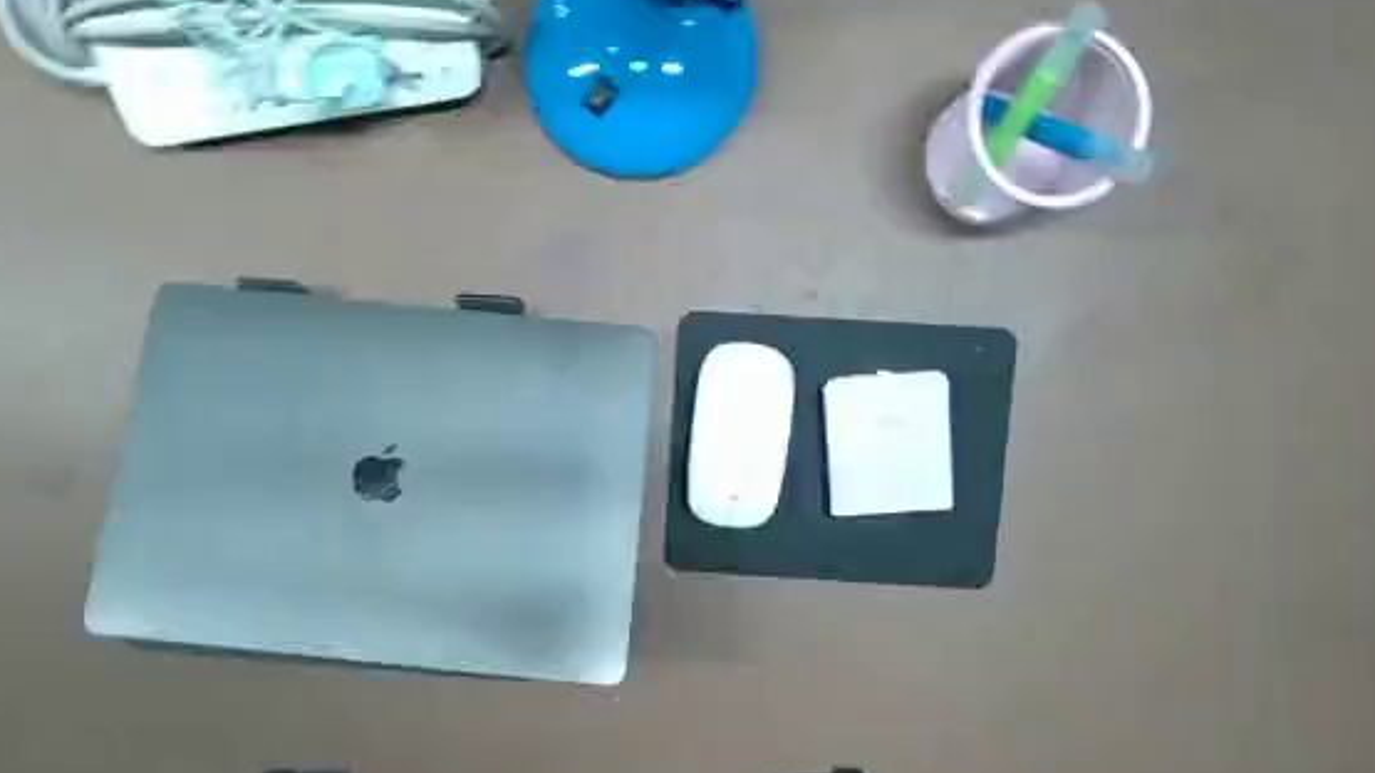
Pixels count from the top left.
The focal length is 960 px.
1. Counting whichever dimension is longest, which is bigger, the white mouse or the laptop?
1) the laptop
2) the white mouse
1) the laptop
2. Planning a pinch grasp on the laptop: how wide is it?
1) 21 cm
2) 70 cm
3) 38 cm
1) 21 cm
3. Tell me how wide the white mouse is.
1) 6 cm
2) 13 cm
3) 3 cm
1) 6 cm
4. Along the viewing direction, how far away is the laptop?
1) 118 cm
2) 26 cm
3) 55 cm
3) 55 cm
